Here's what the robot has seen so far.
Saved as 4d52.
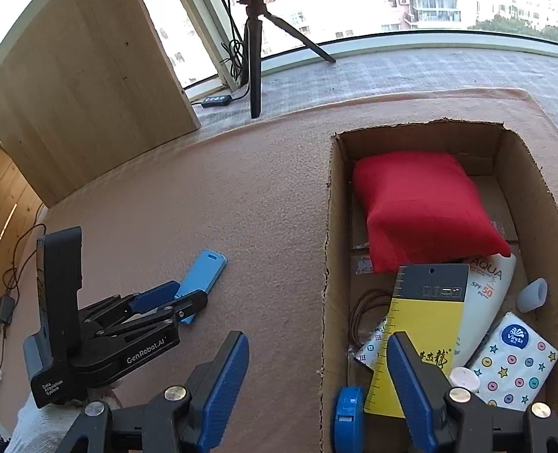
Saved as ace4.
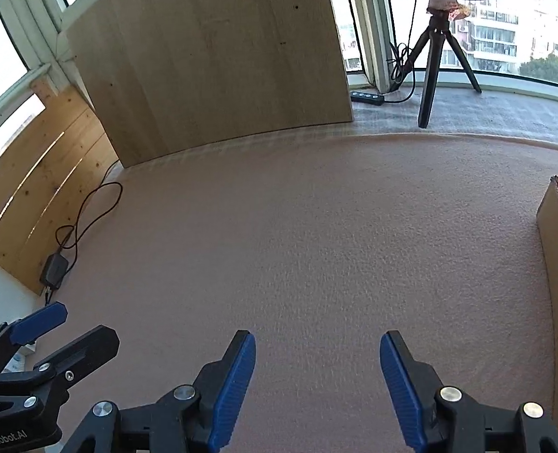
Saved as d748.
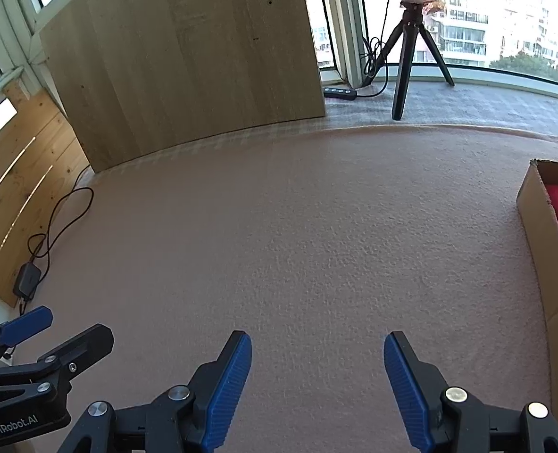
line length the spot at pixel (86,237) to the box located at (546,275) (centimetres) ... 64.7
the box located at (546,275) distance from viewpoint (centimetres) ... 17.4
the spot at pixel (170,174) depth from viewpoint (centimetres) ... 46.8
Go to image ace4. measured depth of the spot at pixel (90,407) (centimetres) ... 27.4
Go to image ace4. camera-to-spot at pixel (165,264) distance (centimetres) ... 37.8
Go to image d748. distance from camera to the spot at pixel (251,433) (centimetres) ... 19.2
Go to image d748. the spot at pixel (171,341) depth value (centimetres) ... 26.9
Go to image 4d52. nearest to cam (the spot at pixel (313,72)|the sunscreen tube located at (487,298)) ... sunscreen tube located at (487,298)
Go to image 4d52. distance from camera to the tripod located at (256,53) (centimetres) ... 38.5
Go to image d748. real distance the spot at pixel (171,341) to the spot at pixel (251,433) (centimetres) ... 12.6
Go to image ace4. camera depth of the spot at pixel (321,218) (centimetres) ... 33.4
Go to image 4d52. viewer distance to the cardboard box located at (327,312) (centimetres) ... 16.3
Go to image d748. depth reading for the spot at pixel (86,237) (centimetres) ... 44.5
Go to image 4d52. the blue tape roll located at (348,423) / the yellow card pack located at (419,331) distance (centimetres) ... 6.6
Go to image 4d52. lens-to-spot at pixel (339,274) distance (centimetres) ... 20.0
